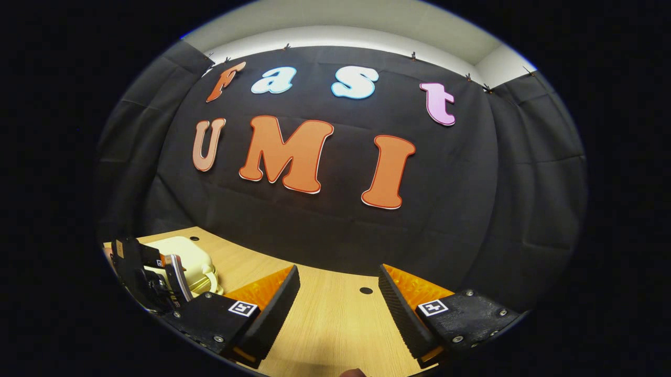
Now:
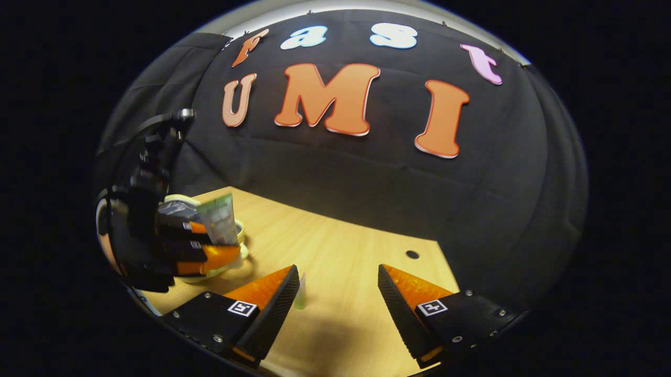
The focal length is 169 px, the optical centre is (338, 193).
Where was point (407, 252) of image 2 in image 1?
[360, 289]
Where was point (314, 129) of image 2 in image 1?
[273, 185]
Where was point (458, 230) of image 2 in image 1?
[409, 267]
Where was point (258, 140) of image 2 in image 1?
[224, 189]
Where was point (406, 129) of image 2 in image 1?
[353, 186]
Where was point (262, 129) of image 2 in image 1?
[228, 179]
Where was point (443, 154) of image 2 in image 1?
[387, 206]
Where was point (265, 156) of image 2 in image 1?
[230, 204]
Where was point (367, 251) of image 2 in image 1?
[324, 288]
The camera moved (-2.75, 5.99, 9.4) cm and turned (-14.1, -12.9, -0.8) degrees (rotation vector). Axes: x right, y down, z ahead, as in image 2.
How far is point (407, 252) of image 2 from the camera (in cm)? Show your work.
In image 1: (360, 289)
Lens distortion: too large to triangulate
Depth ~ 52.6 cm
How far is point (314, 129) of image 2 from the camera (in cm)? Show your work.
In image 1: (273, 185)
Lens distortion: too large to triangulate
Depth ~ 57.7 cm
